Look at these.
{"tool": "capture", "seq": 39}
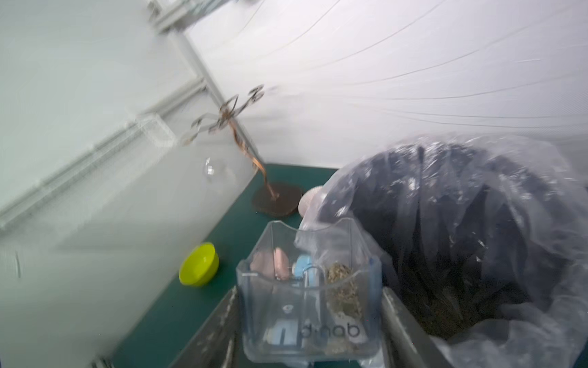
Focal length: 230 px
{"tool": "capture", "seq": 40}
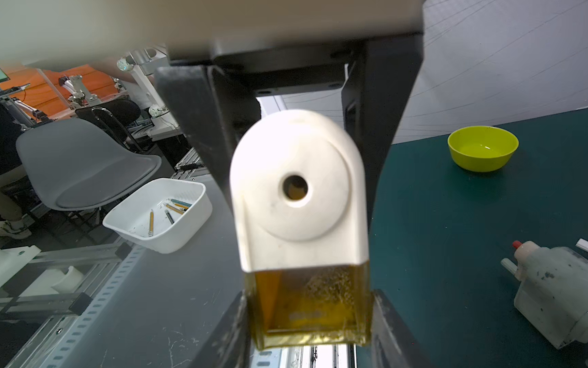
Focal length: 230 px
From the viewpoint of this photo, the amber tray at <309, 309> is 88 mm away.
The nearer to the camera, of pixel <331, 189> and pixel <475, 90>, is pixel <331, 189>.
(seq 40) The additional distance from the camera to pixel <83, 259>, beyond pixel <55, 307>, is 101 mm.
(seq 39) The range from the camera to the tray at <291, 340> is 92 mm.
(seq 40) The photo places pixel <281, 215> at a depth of 71 mm.
